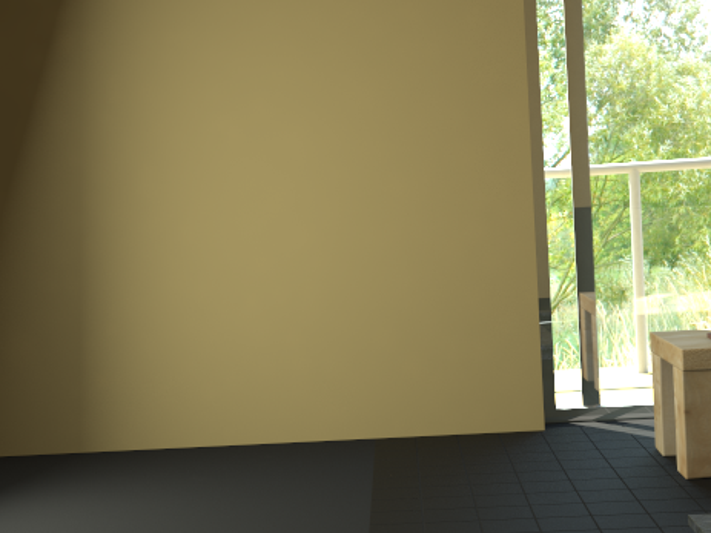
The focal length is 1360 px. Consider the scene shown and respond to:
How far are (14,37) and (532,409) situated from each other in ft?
7.91

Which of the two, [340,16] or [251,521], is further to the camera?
[340,16]

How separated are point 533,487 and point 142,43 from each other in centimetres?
223

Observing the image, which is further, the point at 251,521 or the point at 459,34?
the point at 459,34

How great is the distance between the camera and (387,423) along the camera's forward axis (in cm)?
518

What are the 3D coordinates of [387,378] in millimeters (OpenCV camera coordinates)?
(120, 426, 5169)

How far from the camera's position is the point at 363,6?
509 cm

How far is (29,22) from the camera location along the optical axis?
5.13m

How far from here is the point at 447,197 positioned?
5.12m

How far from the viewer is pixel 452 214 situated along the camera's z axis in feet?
16.8

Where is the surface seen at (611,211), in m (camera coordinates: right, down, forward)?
(0.98, -0.21, 5.28)

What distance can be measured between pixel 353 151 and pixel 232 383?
3.26ft

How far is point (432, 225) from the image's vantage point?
5.13m

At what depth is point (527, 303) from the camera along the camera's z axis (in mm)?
5138

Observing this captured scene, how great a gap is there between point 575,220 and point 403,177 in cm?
70

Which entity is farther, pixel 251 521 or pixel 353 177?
pixel 353 177

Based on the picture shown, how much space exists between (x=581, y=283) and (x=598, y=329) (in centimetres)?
19

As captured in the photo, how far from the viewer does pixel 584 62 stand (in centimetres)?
525

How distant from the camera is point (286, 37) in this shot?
16.8ft

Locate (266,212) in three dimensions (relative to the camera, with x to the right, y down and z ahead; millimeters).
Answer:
(-338, -203, 5145)

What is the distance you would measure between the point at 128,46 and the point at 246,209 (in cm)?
76
